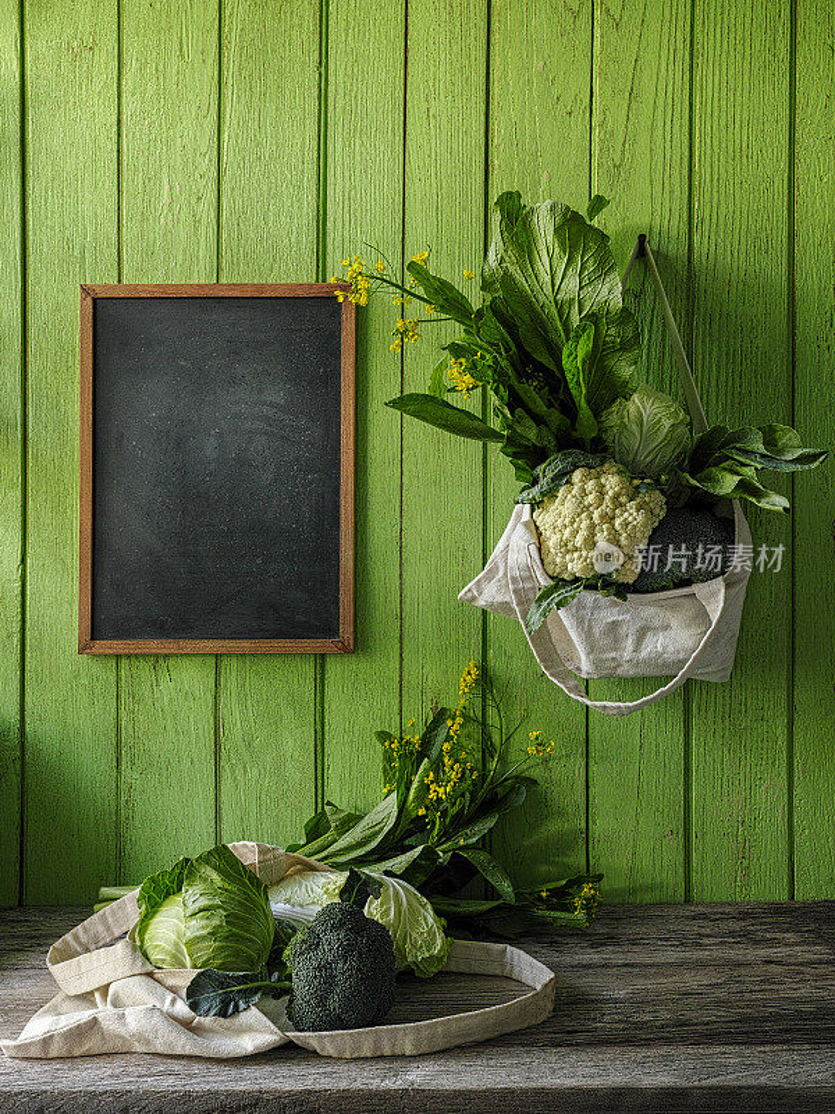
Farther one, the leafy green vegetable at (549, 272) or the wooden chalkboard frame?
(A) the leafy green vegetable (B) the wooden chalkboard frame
B

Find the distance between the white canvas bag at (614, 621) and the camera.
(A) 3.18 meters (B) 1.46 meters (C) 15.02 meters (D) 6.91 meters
B

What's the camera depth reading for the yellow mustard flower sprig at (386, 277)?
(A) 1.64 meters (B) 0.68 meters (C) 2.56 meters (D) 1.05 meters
A

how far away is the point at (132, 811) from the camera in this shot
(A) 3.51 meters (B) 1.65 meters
B

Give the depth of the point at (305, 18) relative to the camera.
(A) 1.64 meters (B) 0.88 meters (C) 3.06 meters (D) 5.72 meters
A

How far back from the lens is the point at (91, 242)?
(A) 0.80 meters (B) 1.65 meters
B

